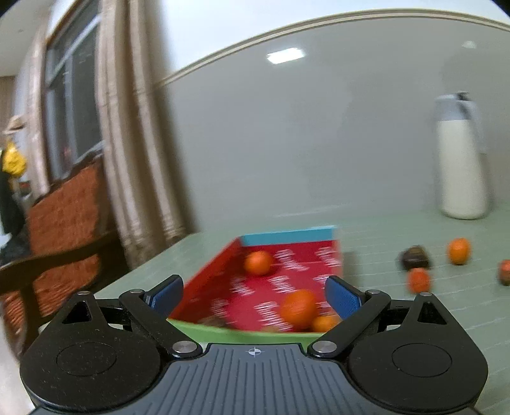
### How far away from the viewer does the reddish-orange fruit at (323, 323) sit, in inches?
approximately 7.9 inches

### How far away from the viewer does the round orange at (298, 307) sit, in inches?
approximately 8.6 inches

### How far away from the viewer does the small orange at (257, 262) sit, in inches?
approximately 14.0 inches

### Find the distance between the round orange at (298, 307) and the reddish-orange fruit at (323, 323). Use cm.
approximately 2.9 centimeters

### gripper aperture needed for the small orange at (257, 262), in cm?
approximately 3.9 centimeters

